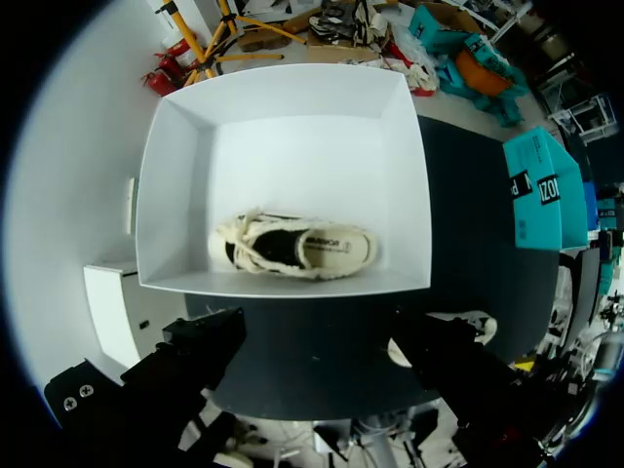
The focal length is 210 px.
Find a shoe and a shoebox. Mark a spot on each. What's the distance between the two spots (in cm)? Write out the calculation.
Shoe: pixel (256, 243), depth ~ 28.2 cm
Shoebox: pixel (317, 140), depth ~ 34.1 cm
Offset in the image plane ~ 20.1 cm
Depth offset = 34.1 - 28.2 = 5.9 cm
Straight-line distance = sqrt(offset in the image plane**2 + depth offset**2) = sqrt(20.1**2 + 5.9**2) = 20.9 cm
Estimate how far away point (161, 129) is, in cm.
22.4
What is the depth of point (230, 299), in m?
0.34
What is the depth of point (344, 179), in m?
0.34
